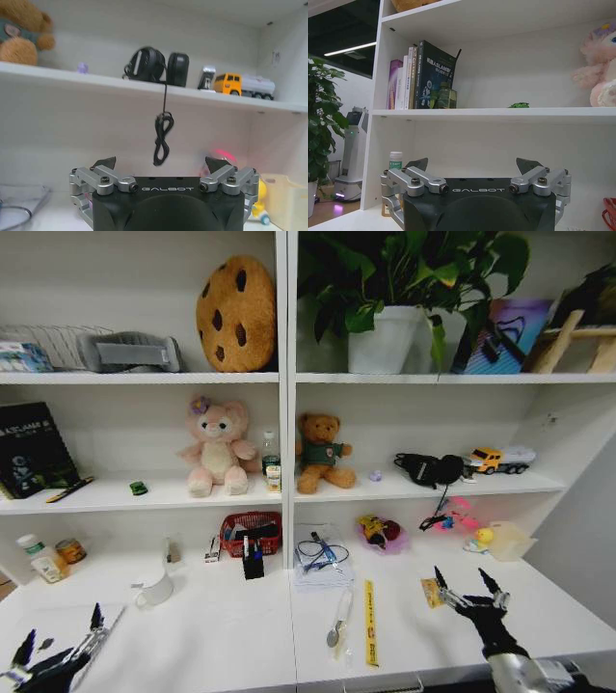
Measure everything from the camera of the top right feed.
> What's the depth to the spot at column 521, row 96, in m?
0.689m
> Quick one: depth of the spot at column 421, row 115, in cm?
60.6cm
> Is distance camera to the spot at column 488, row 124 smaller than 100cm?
yes
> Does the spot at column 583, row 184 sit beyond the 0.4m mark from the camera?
yes
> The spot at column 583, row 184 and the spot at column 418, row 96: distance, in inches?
23.6in
